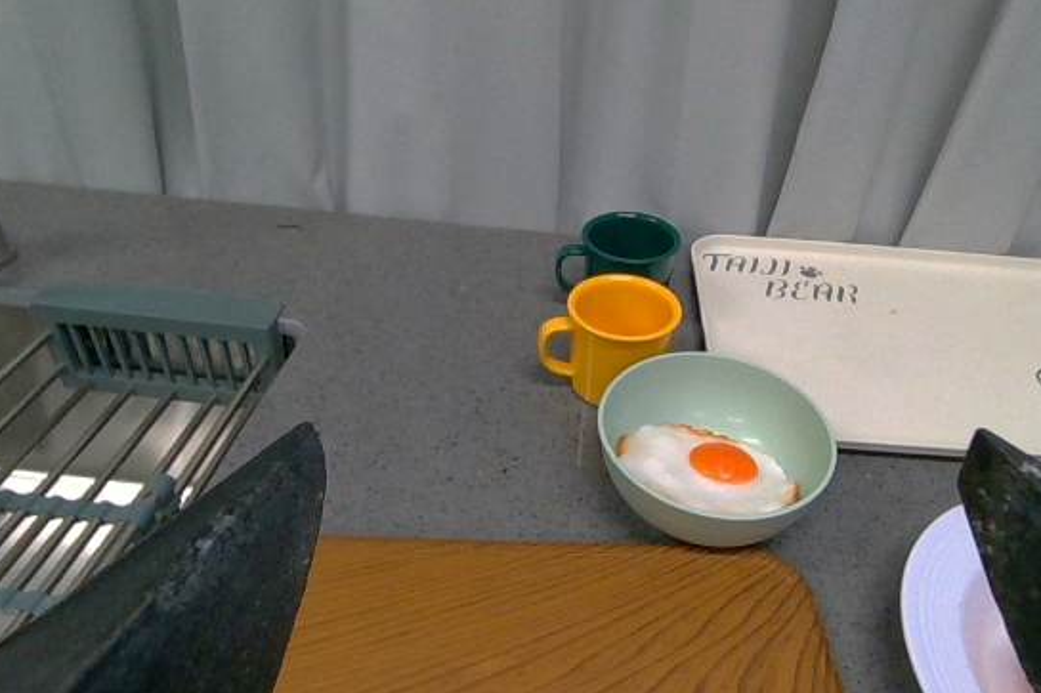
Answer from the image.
To slide the tray @ column 917, row 348 to the horizontal centre of the photo, which way should it move, left or right?
left
After flipping this image so top swaps with bottom, is the tray @ column 917, row 348 on the left or right?
right
